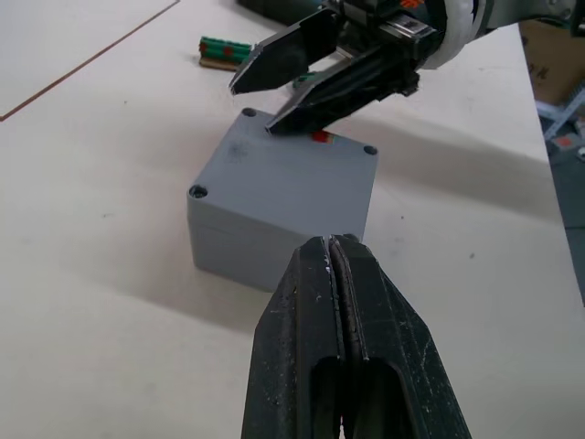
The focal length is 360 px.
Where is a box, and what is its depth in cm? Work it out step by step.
Position in the image: (269, 192)
Edges: (196, 180), (363, 231)
Span in the image = √((363 − 196)² + (231 − 180)²) = 175 px
Real span ≈ 7.2 cm
Distance from the camera = focal length × real span / span in the image = 360 × 7.2 / 175 = 14.8 cm
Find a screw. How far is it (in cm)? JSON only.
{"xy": [197, 191], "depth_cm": 15.2}
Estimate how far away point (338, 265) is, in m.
0.078
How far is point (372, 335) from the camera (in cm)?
6.1
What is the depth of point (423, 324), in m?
0.067
